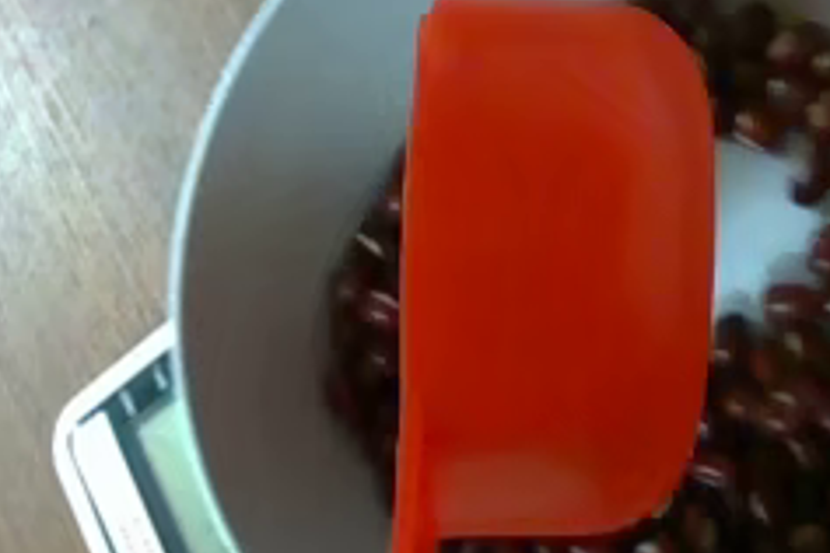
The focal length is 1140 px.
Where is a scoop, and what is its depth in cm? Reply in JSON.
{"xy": [555, 295], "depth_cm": 10.8}
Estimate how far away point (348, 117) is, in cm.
16.3
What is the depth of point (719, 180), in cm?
16.7
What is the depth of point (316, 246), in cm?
16.9
